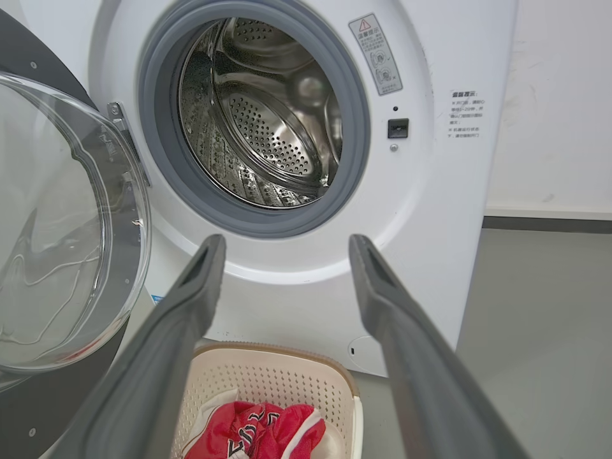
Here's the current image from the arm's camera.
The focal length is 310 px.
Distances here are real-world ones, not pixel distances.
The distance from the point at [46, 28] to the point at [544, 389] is 976 mm.
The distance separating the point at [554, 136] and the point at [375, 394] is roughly 761 mm.
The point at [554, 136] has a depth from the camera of 814 mm.
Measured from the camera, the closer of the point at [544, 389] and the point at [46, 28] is the point at [46, 28].
